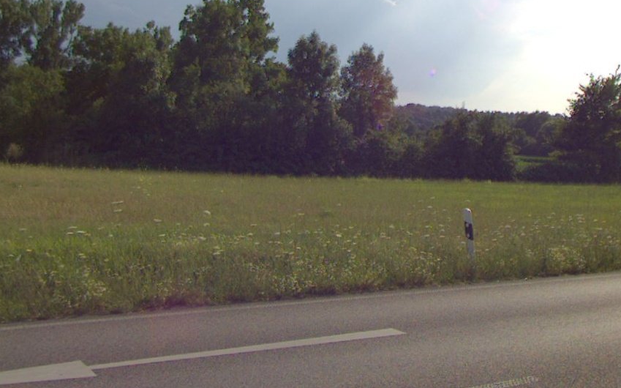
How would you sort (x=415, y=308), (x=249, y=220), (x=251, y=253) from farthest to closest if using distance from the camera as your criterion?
(x=249, y=220) > (x=251, y=253) > (x=415, y=308)

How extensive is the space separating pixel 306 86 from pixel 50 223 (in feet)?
135

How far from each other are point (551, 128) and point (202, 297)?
5976 cm

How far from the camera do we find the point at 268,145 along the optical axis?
4766 cm

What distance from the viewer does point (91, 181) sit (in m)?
18.2

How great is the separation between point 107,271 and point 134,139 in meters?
37.0

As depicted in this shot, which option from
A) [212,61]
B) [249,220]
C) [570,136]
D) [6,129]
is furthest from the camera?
[570,136]

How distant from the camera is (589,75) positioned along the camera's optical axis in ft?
203

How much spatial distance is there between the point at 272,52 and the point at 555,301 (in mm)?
59780

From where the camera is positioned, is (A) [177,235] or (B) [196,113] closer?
(A) [177,235]

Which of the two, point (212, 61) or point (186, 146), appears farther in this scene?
point (212, 61)

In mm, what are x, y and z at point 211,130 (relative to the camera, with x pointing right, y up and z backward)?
(-6491, 3953, -46959)

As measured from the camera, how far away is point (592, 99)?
200ft

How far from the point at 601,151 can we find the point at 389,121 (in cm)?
1924

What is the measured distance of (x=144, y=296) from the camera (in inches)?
323

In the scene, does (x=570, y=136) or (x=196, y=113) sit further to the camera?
(x=570, y=136)

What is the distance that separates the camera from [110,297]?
828cm

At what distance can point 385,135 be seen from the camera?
51.5 m

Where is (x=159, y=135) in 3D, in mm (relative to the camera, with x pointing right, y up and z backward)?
(-9449, 3532, -45205)

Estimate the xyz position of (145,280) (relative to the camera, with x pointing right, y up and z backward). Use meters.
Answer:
(-1.94, -0.98, -8.53)

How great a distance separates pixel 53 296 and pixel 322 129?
1679 inches

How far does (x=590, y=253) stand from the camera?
41.3 ft

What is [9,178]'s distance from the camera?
16.5 m
